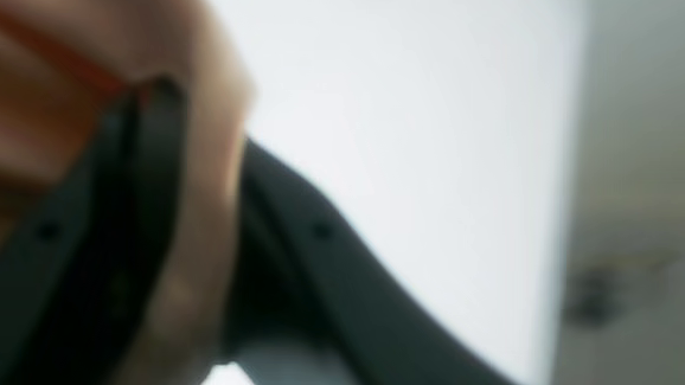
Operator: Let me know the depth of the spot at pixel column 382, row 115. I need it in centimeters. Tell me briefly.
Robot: Approximately 52.0 cm.
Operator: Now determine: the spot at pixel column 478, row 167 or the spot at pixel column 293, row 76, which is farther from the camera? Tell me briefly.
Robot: The spot at pixel column 478, row 167 is farther.
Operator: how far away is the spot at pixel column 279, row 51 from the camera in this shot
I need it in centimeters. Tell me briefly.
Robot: About 46.5 cm from the camera.
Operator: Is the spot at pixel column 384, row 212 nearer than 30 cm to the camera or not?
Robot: no
